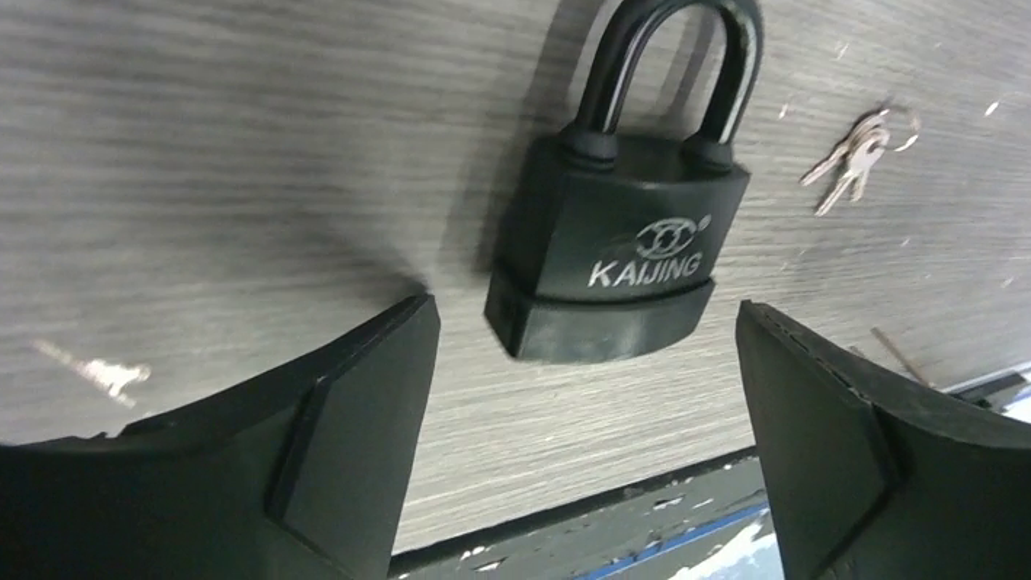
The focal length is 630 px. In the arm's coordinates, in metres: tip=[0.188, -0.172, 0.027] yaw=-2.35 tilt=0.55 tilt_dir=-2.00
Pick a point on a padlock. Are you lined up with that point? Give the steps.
Padlock: at (624, 202)
Where the gripper would land: (582, 309)
Error right in the picture ~ 0.007 m
Error up in the picture ~ 0.032 m
Picture right, in the arm's axes = (cos(yaw), sin(yaw)) = (cos(-2.35), sin(-2.35)) = (-0.703, -0.711)
Picture up, in the arm's axes = (-sin(yaw), cos(yaw)) = (0.711, -0.703)
Move = error right * picture right + error up * picture up = 0.007 * (-0.703, -0.711) + 0.032 * (0.711, -0.703) = (0.018, -0.027) m
New position = tip + move = (0.188, -0.172) + (0.018, -0.027) = (0.206, -0.199) m
Distance to move = sqrt(0.018**2 + (-0.027)**2) = 0.032 m
Lined up (within 0.02 m)? 0.032 >= 0.02, so no
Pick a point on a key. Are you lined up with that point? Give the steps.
Key: at (867, 151)
Where the gripper would land: (582, 309)
Error right in the picture ~ 0.115 m
Error up in the picture ~ 0.001 m
Picture right, in the arm's axes = (cos(yaw), sin(yaw)) = (cos(-2.35), sin(-2.35)) = (-0.703, -0.711)
Picture up, in the arm's axes = (-sin(yaw), cos(yaw)) = (0.711, -0.703)
Move = error right * picture right + error up * picture up = 0.115 * (-0.703, -0.711) + 0.001 * (0.711, -0.703) = (-0.080, -0.082) m
New position = tip + move = (0.188, -0.172) + (-0.080, -0.082) = (0.108, -0.254) m
Distance to move = sqrt((-0.080)**2 + (-0.082)**2) = 0.115 m
Lined up (within 0.02 m)? 0.115 >= 0.02, so no
